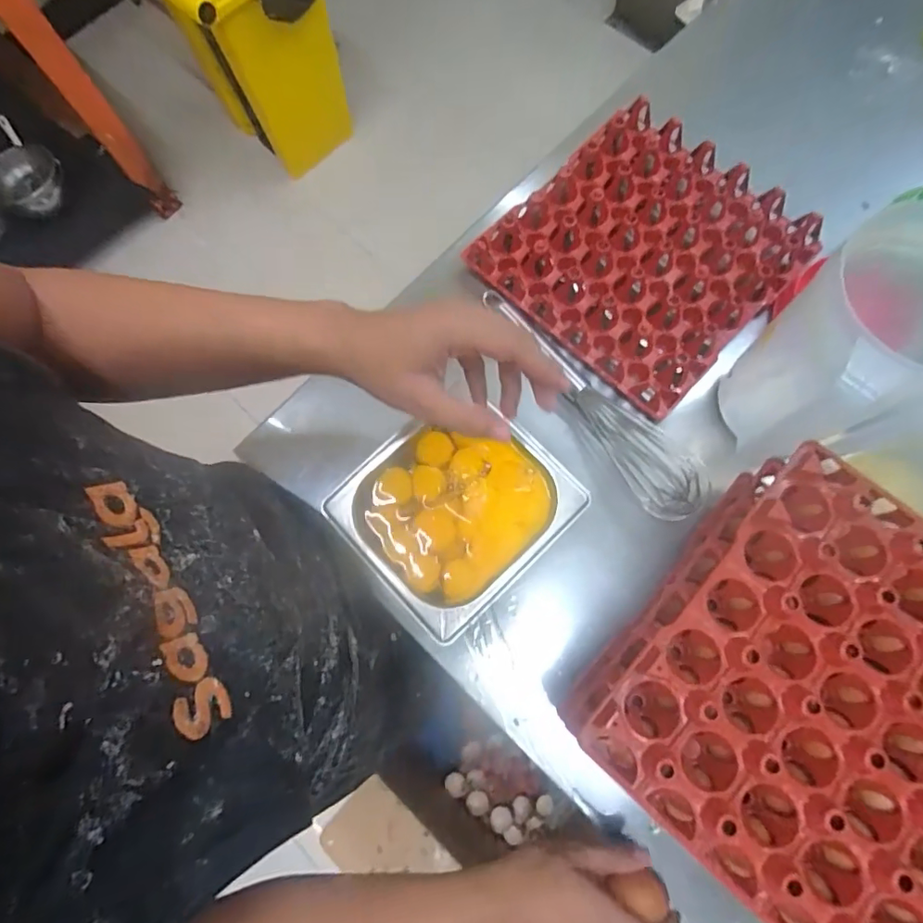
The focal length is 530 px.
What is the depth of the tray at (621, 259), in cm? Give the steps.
Opposite edges: (743, 163), (569, 354)
Actual span ≈ 28.7 cm
Span in the image = √((743 - 569)² + (354 - 163)²) = 258 px
Depth = focal length · actual span / span in the image = 530 · 28.7 / 258 = 59.0 cm
